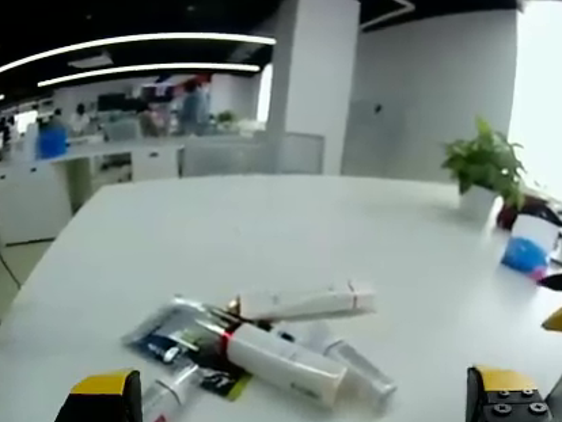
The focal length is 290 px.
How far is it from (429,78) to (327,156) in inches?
55.41

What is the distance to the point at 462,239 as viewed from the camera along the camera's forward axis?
2.255ft

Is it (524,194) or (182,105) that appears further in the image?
(182,105)

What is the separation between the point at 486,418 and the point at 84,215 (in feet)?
2.90

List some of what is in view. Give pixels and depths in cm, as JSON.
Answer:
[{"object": "table", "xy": [280, 228], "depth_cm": 65.7}]

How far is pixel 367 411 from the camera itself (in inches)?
8.67

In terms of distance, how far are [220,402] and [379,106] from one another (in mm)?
3452

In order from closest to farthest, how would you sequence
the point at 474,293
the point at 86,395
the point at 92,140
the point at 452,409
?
1. the point at 86,395
2. the point at 452,409
3. the point at 474,293
4. the point at 92,140

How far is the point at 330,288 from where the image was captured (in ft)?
1.26

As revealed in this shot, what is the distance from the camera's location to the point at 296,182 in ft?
3.66

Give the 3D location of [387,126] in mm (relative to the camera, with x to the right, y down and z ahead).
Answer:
(1194, -990, 3039)

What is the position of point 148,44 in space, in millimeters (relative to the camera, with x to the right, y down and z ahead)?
(-2600, -3377, 4550)

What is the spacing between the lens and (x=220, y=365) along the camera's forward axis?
27.0cm

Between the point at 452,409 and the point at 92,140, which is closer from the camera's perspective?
the point at 452,409

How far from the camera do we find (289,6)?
2459mm

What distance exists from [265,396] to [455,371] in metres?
0.23

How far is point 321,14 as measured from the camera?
7.774 ft

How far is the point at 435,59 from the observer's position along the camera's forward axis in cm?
232.5
